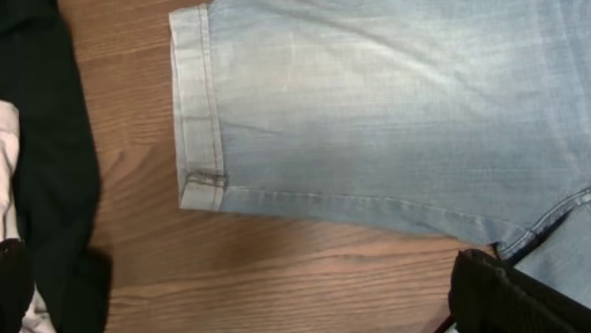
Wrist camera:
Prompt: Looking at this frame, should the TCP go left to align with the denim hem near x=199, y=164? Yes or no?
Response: Yes.

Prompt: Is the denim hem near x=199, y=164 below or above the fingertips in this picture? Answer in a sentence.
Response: The denim hem near x=199, y=164 appears above the fingertips in the picture.

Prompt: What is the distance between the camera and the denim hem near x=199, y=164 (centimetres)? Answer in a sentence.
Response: Along the camera's viewing axis, the denim hem near x=199, y=164 is 40.7 centimetres out.

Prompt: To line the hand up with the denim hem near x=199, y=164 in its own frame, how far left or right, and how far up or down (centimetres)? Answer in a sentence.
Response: In gripper coordinates, pointing the fingers straight at the denim hem near x=199, y=164 calls for a shift of 4.3 centimetres left and 15.2 centimetres down.

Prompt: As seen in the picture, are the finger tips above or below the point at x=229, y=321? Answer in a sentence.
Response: In the picture, the finger tips are above the point at x=229, y=321.

